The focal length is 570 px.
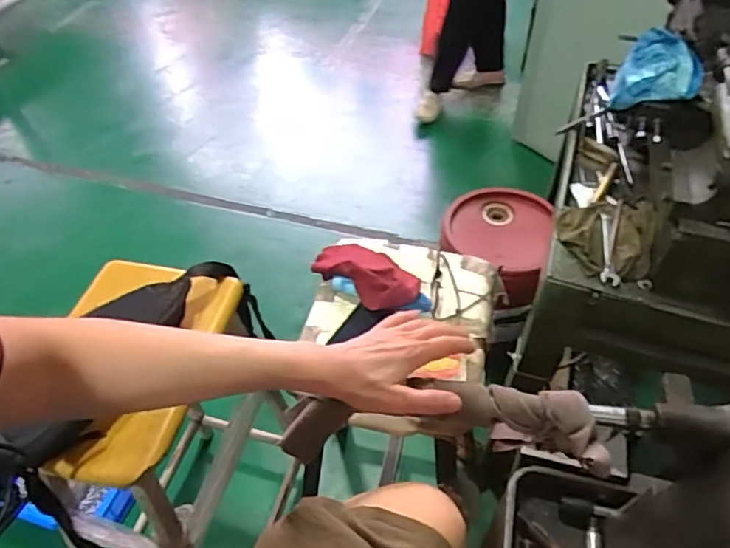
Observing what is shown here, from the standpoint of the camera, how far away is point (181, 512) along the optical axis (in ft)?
2.63

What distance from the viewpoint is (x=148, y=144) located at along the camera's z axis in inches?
92.38

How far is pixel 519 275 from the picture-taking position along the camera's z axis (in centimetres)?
132.0

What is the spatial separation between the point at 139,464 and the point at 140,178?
6.080 ft

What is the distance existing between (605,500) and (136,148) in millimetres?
2213

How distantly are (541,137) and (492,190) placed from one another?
3.095ft

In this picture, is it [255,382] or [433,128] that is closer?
[255,382]

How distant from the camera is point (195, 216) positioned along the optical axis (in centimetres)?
205.9

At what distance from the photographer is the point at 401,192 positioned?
2.15 m

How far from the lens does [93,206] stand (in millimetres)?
2090

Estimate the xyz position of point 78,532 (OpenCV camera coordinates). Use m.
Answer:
(-0.409, 0.368, 0.814)

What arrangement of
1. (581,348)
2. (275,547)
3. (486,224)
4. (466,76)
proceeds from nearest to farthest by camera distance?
(275,547) → (581,348) → (486,224) → (466,76)

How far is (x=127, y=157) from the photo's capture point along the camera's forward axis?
2330 mm

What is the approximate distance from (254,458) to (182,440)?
183mm

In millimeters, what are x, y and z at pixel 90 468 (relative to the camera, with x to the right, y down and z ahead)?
(-303, 215, 630)

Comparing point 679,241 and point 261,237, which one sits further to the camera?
point 261,237

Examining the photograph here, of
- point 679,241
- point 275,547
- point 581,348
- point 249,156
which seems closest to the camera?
point 275,547

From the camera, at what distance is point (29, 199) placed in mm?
2117

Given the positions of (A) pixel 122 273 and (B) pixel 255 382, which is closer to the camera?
(B) pixel 255 382

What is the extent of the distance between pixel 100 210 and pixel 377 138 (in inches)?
45.15

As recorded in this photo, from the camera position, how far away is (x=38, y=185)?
213.7cm

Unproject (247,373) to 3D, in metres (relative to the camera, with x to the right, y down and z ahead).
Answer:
(-0.089, 0.075, 0.431)

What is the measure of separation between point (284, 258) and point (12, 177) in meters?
1.13
